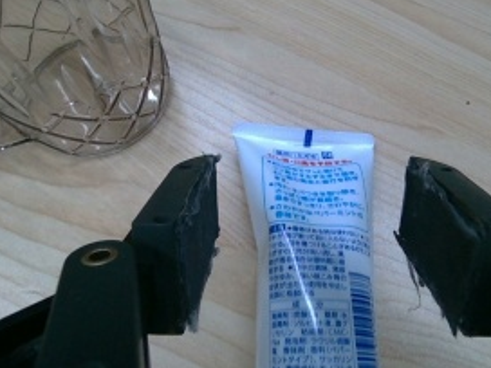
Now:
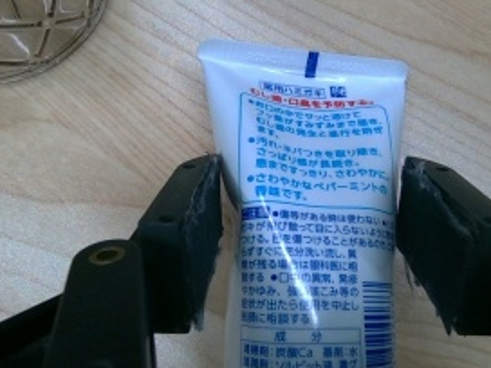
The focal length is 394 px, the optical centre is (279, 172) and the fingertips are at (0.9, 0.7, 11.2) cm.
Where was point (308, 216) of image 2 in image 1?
[310, 230]
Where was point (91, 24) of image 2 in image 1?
[157, 117]
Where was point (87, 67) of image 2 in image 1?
[153, 145]
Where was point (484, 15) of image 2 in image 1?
[427, 102]
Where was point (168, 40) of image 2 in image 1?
[209, 126]
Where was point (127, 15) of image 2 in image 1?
[181, 110]
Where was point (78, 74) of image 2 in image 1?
[147, 150]
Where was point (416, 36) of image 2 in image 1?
[380, 118]
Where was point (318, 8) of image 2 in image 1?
[311, 102]
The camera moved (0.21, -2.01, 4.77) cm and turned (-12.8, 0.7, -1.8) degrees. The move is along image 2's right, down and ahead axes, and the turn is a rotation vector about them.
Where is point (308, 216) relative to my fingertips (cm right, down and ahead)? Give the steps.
Same point in image 1: (310, 230)
Lens distortion: small
With the camera's turn undone = (310, 230) rotated by (12.8, -0.7, 1.8) degrees = (304, 142)
Shift in y = 142 - 216 = -74 px
Pixels from centre = 142 - 172 = -30 px
Depth = (focal length * move down - pixels from centre * move ahead) / shift = (394 * (-2.01) - (-30) * 4.77) / (-74) = (-791.94 - (-143.1)) / (-74) = -648.84 / (-74) = 8.8 cm
Right of the camera = (x - centre x) * depth / focal length = (308 - 279) * 8.8 / 394 = 0.6 cm
Down from the camera = (y - centre y) * depth / focal length = (216 - 172) * 8.8 / 394 = 1.0 cm
Offset = (right, down, depth) - fingertips = (0.6, 1.0, 8.8) - (0.9, 0.7, 11.2) = (-0.3, 0.3, -2.4) cm
Would closing now pinch that exact spot? yes
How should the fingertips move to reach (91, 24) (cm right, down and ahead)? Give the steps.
Same point in image 1: (157, 117)
Lens distortion: small
With the camera's turn undone = (157, 117) rotated by (12.8, -0.7, 1.8) degrees = (147, 18)
Shift in x = 147 - 91 = 56 px
Pixels from centre = 147 - 279 = -132 px
Depth = (focal length * move right - pixels from centre * move ahead) / shift = (394 * 0.21 - (-132) * 4.77) / 56 = (82.74 - (-629.64)) / 56 = 712.38 / 56 = 12.7 cm
Right of the camera = (x - centre x) * depth / focal length = (91 - 279) * 12.7 / 394 = -6.1 cm
Down from the camera = (y - centre y) * depth / focal length = (24 - 172) * 12.7 / 394 = -4.8 cm
Offset = (right, down, depth) - fingertips = (-6.1, -4.8, 12.7) - (0.9, 0.7, 11.2) = (-7.0, -5.5, 1.5) cm
Would closing now pinch that exact spot? no
